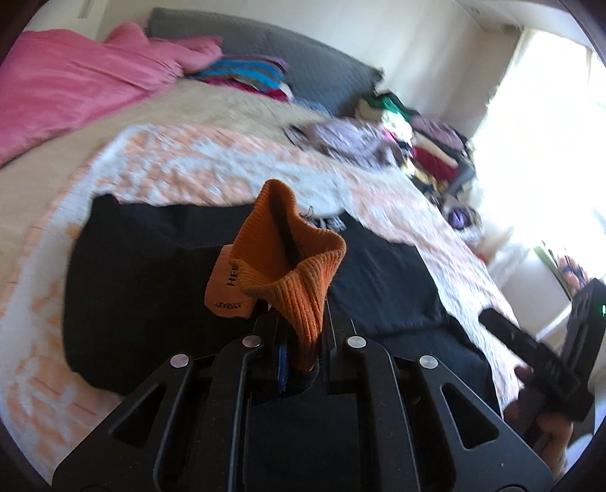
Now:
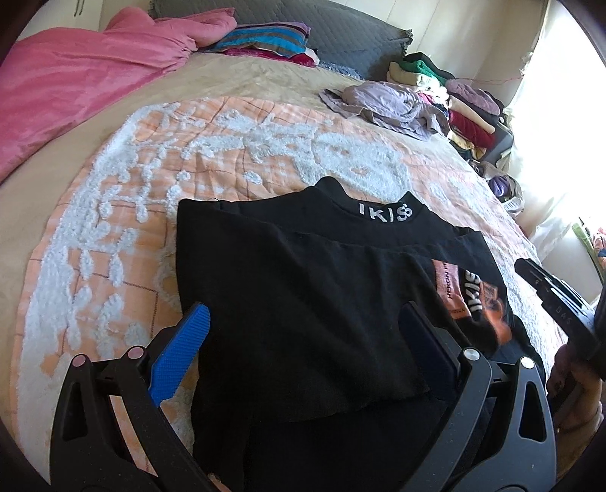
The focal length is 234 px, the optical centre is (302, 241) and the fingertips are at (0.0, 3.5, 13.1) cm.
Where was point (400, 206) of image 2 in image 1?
[333, 219]
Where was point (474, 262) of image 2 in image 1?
[402, 266]
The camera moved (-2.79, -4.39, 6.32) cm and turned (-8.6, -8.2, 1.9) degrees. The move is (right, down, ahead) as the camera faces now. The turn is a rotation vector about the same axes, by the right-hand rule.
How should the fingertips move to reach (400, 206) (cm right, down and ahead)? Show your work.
Same point in image 1: (333, 219)
Lens distortion: too large to triangulate
Estimated depth: about 27.2 cm
Right of the camera: about 12.3 cm
Down from the camera: about -4.4 cm
Offset = (right, down, depth) - fingertips = (12.3, -4.4, 27.2) - (0.0, 3.5, 13.1) = (12.3, -7.9, 14.1) cm
Between the fingers? no
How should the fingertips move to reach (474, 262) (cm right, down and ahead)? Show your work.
Same point in image 1: (402, 266)
Lens distortion: too large to triangulate
Estimated depth: about 25.6 cm
Right of the camera: about 23.4 cm
Down from the camera: about 2.9 cm
Offset = (right, down, depth) - fingertips = (23.4, 2.9, 25.6) - (0.0, 3.5, 13.1) = (23.4, -0.6, 12.5) cm
Between the fingers? no
